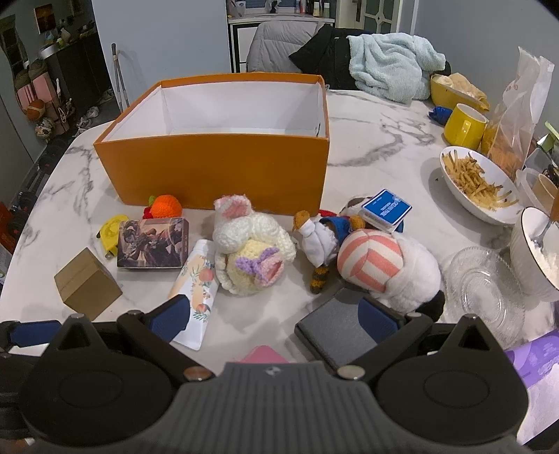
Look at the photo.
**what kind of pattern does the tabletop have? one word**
Marbled

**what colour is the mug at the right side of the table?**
Bright yellow

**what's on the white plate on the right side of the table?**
A pile of thin yellow-brown strips that look like fries is on the plate.

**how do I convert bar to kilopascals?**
Multiply the value in bar by 100 to get kilopascals.

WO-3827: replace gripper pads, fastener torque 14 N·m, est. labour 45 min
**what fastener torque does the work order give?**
The work order gives a fastener torque of 14 N·m.

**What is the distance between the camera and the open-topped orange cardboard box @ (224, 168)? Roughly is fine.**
28 cm

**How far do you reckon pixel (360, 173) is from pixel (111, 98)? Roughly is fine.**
346 cm

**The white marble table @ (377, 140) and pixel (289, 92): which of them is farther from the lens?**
the white marble table @ (377, 140)

